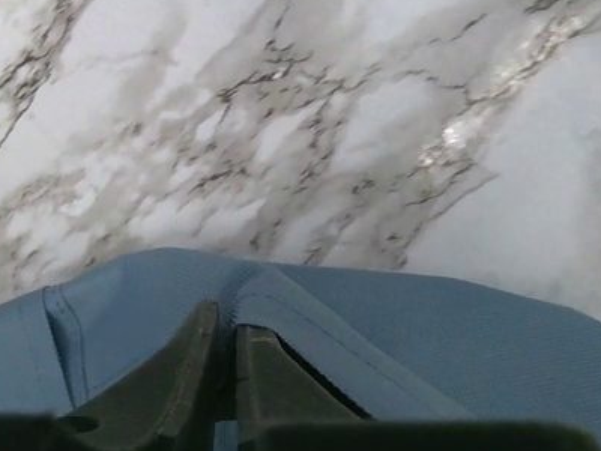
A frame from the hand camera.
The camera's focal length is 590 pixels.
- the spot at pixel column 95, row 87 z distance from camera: 22 centimeters
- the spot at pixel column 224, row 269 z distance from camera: 19 centimeters
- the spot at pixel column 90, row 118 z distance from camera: 22 centimeters
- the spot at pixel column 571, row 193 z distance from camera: 21 centimeters
